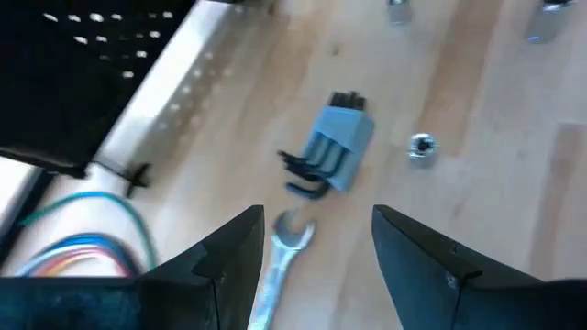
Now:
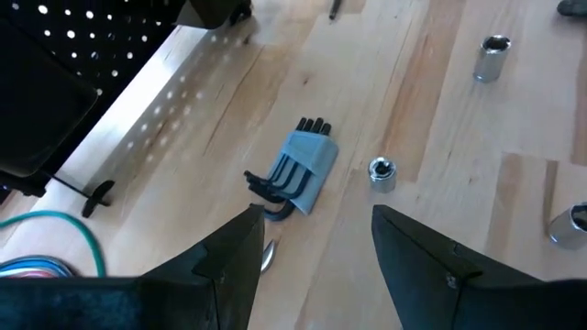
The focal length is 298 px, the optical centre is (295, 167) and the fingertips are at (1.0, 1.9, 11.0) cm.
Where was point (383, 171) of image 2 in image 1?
[423, 147]
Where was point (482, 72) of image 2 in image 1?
[537, 33]
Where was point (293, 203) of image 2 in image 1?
[330, 182]
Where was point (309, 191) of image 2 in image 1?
[346, 168]
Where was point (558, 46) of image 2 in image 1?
out of view
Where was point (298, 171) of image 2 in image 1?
[334, 149]
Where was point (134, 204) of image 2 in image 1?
[172, 184]
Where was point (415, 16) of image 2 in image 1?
out of view
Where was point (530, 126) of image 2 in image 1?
out of view
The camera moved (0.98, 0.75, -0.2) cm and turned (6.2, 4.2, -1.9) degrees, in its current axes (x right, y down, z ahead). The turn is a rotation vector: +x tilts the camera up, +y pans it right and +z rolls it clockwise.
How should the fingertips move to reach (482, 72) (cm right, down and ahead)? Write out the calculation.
Match in image 1: (537, 33)
Lens distortion: small
With the camera's turn undone = (537, 33) rotated by (-6.2, -4.2, 1.9) degrees = (498, 83)
Parallax in x = 498 − 482 = 16 px
Pixels from centre = 498 − 295 = 203 px
Depth = (focal length × move right − pixels from centre × move ahead) ÷ parallax = (298 × 0.98 − 203 × (-0.2)) ÷ 16 = (292.04 − (-40.6)) ÷ 16 = 332.64 ÷ 16 = 20.8 cm
Right of the camera ≈ 13.3 cm
Down from the camera ≈ -6.7 cm
Offset = (right, down, depth) − fingertips = (13.3, -6.7, 20.8) − (1.0, 1.9, 11.0) = (12.3, -8.6, 9.8) cm
Between the fingers? no
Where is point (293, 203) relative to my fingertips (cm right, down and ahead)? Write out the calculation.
Match in image 1: (330, 182)
Lens distortion: small
With the camera's turn undone = (330, 182) rotated by (-6.2, -4.2, 1.9) degrees = (307, 215)
Parallax in x = 307 − 293 = 14 px
Pixels from centre = 307 − 295 = 12 px
Depth = (focal length × move right − pixels from centre × move ahead) ÷ parallax = (298 × 0.98 − 12 × (-0.2)) ÷ 14 = (292.04 − (-2.4)) ÷ 14 = 294.44 ÷ 14 = 21.0 cm
Right of the camera = (x − centre x) × depth ÷ focal length = (293 − 295) × 21.0 ÷ 298 = -0.1 cm
Down from the camera = (y − centre y) × depth ÷ focal length = (203 − 167) × 21.0 ÷ 298 = 2.5 cm
Offset = (right, down, depth) − fingertips = (-0.1, 2.5, 21.0) − (1.0, 1.9, 11.0) = (-1.1, 0.6, 10.0) cm
Between the fingers? no
